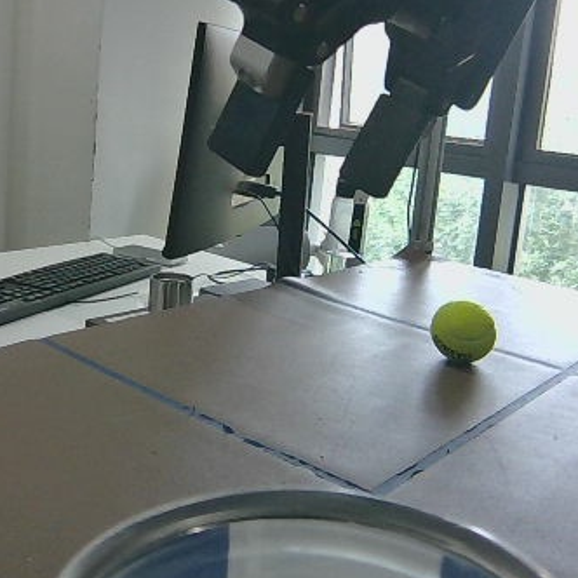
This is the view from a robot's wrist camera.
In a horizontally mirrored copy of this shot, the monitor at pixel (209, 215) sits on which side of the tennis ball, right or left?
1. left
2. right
2. right
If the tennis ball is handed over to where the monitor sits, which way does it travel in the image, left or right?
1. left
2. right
1. left
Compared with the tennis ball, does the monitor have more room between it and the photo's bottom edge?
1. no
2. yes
2. yes
